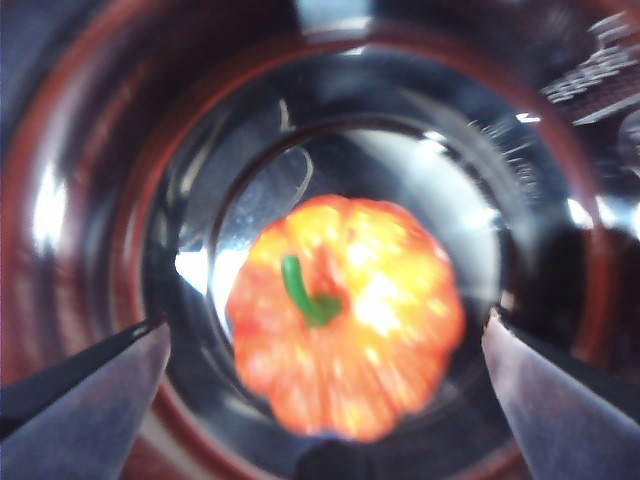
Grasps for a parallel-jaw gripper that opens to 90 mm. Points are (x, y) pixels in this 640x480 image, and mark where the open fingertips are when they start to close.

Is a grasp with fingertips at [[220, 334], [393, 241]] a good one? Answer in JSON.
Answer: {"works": true}

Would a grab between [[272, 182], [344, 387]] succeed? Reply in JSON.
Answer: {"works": true}

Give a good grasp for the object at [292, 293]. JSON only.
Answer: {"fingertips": [[259, 306], [352, 269]]}

